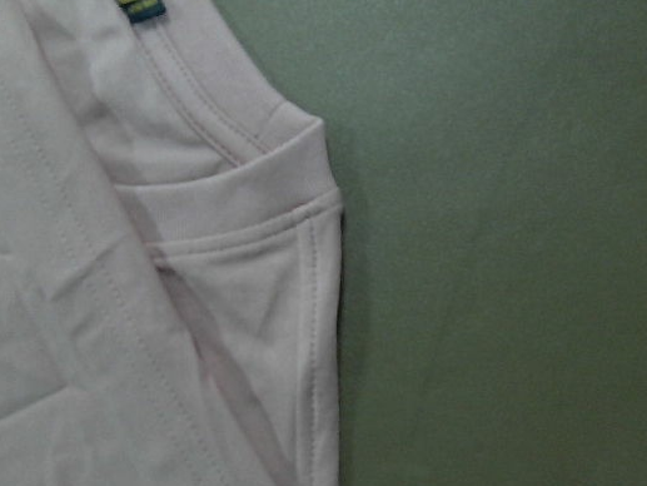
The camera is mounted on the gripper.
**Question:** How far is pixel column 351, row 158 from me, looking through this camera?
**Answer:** It's roughly 157mm from the lens.

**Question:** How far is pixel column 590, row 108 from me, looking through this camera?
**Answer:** It's roughly 151mm from the lens.

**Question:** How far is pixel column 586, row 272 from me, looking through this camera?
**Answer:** It's roughly 148mm from the lens.

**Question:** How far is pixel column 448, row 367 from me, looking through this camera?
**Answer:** It's roughly 150mm from the lens.

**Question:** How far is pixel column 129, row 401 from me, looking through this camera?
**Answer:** It's roughly 154mm from the lens.

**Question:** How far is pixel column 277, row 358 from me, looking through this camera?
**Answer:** It's roughly 152mm from the lens.

